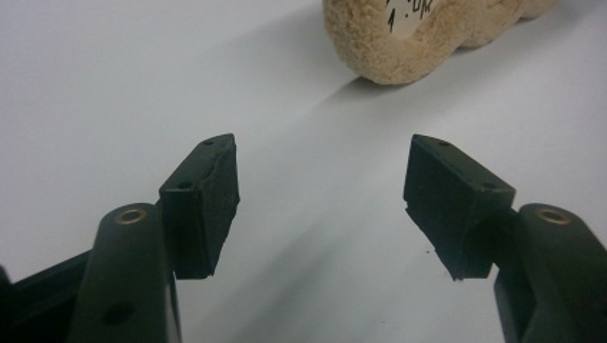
Tell me if the point at (x=86, y=167) is nearer to the camera than 27 centimeters. True or false? True
The point at (x=573, y=135) closer than the point at (x=380, y=247)? True or false? False
camera to the point at (x=266, y=306) distance pls
A rough figure will do. Tell me briefly. From the lens, the point at (x=266, y=306) is about 13 centimeters away.
How far does the camera sit from the point at (x=327, y=130)? A rough figure will do. Tell me briefly. From where the picture was taken, the point at (x=327, y=130) is about 19 centimeters away.
The point at (x=580, y=193) is how far from the camera? A rough figure will do. Tell me briefly. The range from the camera to the point at (x=580, y=193) is 18 centimeters.
Give the depth of the point at (x=50, y=125) relative to the camera. A rough figure will do. Tell me briefly. From the lens, the point at (x=50, y=125) is about 17 centimeters away.
Can you measure the point at (x=580, y=193) to the point at (x=380, y=247)? A rough figure will do. Tell me briefly. The Euclidean distance from the point at (x=580, y=193) to the point at (x=380, y=247) measures 14 centimeters.
